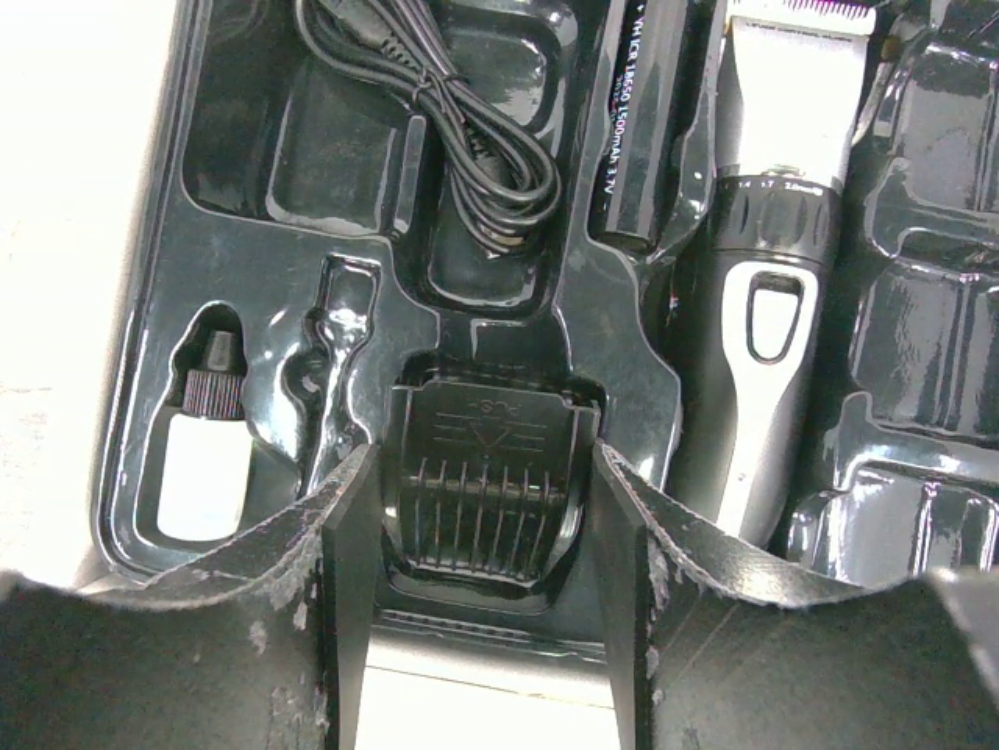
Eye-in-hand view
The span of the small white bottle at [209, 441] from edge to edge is 21 millimeters.
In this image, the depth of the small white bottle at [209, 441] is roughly 155 millimeters.
